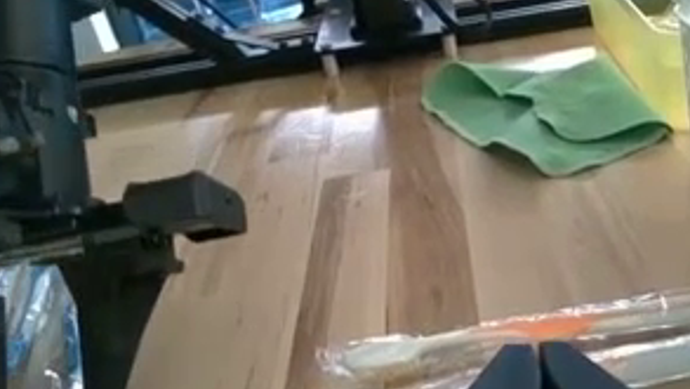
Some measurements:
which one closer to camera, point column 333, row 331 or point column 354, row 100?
point column 333, row 331
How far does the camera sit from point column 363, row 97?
about 0.622 metres
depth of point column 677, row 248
about 0.353 metres
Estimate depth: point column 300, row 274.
about 0.413 metres
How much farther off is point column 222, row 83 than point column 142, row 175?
about 0.146 metres
